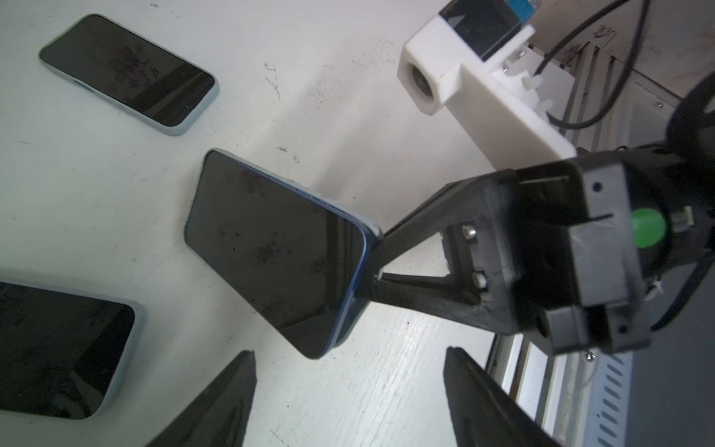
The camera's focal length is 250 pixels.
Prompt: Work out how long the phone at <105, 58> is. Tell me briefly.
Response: Approximately 15.1 cm.

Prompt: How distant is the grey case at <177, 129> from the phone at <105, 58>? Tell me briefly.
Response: About 10.0 cm apart.

